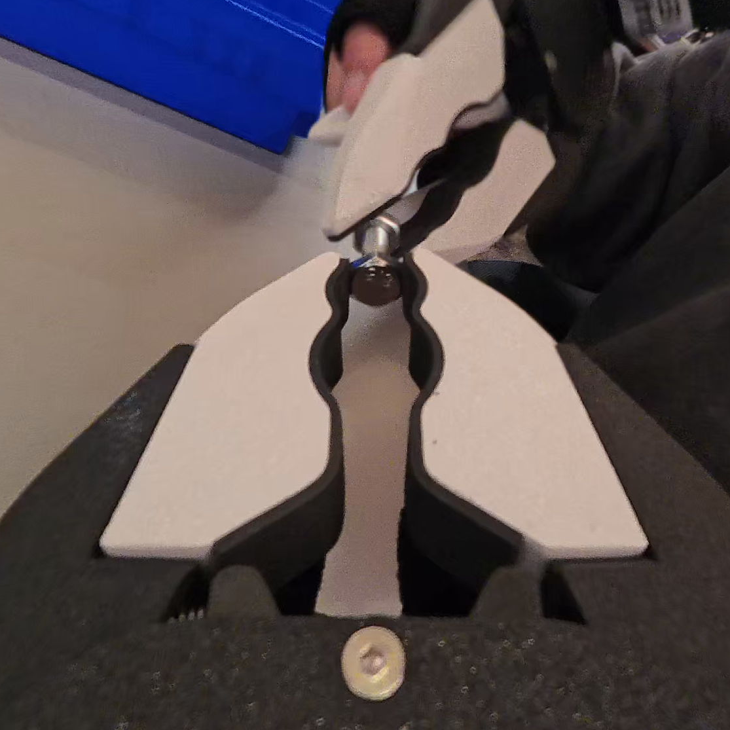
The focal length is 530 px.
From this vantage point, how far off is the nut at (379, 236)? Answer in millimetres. 141 millimetres.
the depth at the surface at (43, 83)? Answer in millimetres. 366 millimetres.
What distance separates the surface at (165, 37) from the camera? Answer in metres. 0.363 metres.
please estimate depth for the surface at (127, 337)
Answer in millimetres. 270 millimetres.
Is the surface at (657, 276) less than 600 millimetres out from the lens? Yep.
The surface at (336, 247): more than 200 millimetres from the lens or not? Yep.
